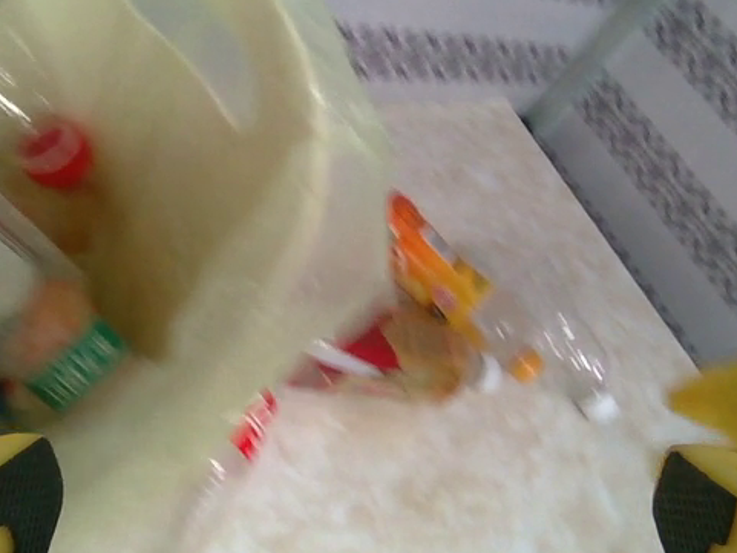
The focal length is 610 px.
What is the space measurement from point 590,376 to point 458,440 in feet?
0.48

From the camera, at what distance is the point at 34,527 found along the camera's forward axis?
8.9cm

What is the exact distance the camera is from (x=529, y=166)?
78.9 cm

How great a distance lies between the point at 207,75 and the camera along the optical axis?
0.24 meters

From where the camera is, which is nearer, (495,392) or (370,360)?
(370,360)

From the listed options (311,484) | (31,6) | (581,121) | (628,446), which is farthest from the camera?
(581,121)

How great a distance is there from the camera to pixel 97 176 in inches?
11.87

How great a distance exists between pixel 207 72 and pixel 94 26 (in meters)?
0.06

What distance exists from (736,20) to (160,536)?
0.77m

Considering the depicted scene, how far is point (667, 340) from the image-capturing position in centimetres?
71.6

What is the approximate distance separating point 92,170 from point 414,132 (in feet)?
1.56

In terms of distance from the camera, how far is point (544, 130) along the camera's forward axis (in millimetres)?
897

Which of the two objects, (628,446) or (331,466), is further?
(628,446)

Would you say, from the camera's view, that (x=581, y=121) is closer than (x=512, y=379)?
No

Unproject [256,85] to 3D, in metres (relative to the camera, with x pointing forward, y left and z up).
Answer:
(0.217, 0.041, 0.070)

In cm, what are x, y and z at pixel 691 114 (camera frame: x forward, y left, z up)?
(73.7, -39.6, 19.9)

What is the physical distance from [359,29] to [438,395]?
370 millimetres

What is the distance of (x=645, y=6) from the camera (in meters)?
0.74

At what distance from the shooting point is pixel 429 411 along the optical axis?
1.675 feet

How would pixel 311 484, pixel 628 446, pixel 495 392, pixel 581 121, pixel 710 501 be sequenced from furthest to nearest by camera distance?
pixel 581 121, pixel 628 446, pixel 495 392, pixel 311 484, pixel 710 501

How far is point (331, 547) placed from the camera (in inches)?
16.32

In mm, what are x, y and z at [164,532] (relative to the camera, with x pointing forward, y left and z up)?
(372, 125, -157)

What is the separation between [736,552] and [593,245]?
0.72 m
